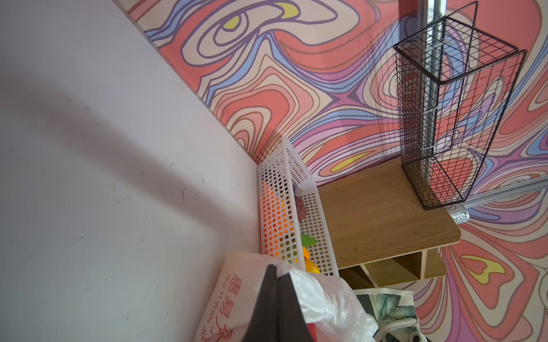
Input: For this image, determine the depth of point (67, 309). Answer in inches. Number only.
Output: 5.7
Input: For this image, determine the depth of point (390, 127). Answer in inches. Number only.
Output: 22.0
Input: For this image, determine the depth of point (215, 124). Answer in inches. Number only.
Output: 16.6
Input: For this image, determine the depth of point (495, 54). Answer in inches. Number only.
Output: 16.7
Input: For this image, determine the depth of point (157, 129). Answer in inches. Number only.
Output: 11.0
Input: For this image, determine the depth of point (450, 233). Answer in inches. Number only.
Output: 17.8
